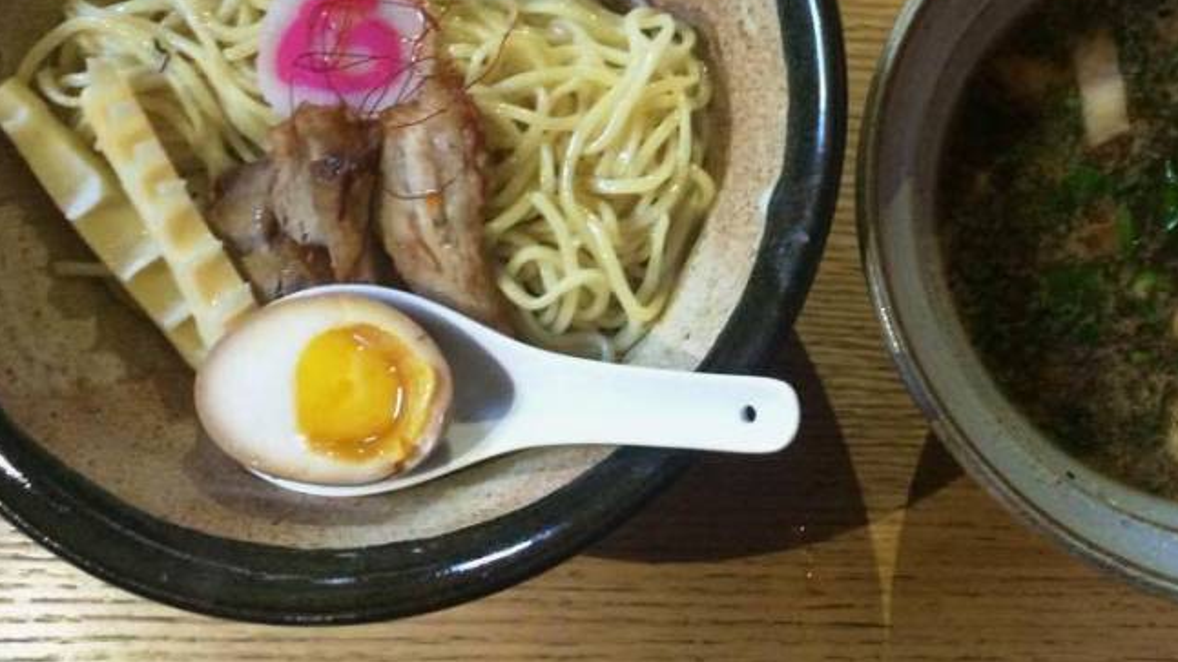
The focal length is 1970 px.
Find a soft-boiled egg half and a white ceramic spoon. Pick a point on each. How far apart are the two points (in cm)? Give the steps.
Soft-boiled egg half: pixel (325, 389), depth ≈ 43.7 cm
White ceramic spoon: pixel (571, 398), depth ≈ 43.3 cm
Offset in the image plane ≈ 5.5 cm
Depth offset = 43.7 - 43.3 = 0.4 cm
Straight-line distance = √(offset in the image plane² + depth offset²) = √(5.5² + 0.4²) = 5.5 cm
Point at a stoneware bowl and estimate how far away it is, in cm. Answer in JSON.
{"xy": [104, 367], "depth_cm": 45.3}
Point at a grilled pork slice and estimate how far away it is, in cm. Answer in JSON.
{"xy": [440, 199], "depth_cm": 46.7}
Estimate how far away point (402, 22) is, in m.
0.488
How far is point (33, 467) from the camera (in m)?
0.415
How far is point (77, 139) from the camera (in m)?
0.466
